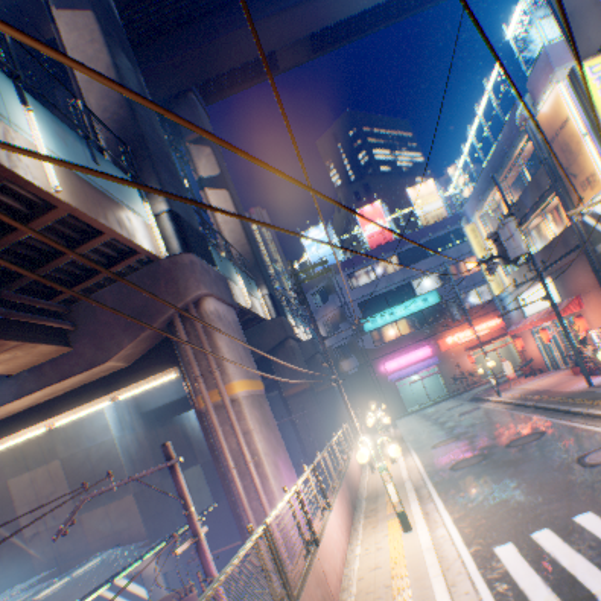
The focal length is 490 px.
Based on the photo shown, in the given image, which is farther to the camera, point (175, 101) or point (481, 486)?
point (175, 101)

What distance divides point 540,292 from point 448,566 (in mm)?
22771

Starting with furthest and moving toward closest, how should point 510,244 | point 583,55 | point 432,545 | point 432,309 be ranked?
point 432,309 > point 510,244 > point 583,55 > point 432,545

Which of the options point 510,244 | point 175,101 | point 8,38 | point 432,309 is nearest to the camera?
point 8,38

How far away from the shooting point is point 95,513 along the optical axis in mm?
24476

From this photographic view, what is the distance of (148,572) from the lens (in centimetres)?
2353

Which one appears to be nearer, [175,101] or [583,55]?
[583,55]

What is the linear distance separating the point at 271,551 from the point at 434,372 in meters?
41.1

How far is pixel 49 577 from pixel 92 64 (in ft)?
74.8

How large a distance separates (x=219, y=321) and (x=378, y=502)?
7503 mm

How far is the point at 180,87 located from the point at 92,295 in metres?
20.3

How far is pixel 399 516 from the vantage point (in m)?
10.7

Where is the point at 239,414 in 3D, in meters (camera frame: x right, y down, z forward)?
(-1.78, 3.49, 14.54)

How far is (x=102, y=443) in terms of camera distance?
986 inches

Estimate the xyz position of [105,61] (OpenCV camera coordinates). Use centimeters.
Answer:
(-621, -761, 1716)

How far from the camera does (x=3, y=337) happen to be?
40.9 feet

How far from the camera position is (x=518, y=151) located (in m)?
23.9

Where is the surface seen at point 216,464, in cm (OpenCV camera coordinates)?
(-259, 524, 1516)

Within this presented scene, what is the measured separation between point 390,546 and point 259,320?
18949 mm

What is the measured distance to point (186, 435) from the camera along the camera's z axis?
109 ft

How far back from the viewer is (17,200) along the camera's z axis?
10.7 m

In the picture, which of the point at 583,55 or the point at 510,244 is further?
the point at 510,244

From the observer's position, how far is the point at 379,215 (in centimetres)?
4984
